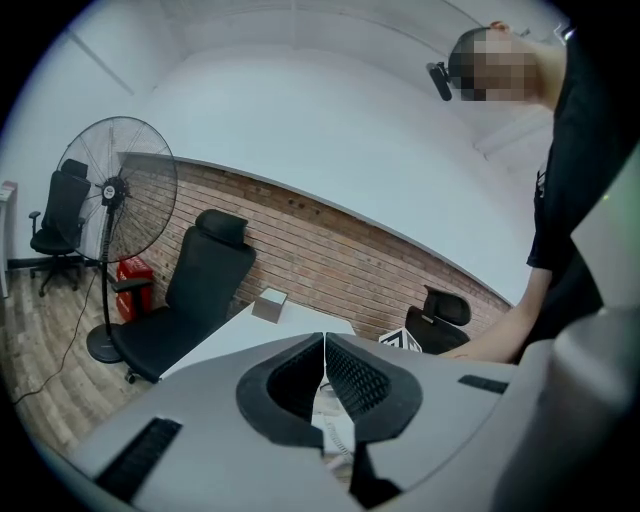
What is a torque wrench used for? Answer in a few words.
Tightening fasteners to a set torque

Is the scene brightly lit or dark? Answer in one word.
Bright

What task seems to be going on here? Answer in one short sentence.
Someone seems to be using or setting up a gripper at a white table, but the exact task isn't clear.

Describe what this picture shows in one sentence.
A fisheye view over a gripper's jaws shows a room with a white table, black office chairs, a large standing fan, a part-brick wall and a person in dark clothing on the right.

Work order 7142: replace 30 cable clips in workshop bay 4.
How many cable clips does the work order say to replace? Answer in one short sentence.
The work order says to replace 30 cable clips.

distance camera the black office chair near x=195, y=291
about 741 millimeters

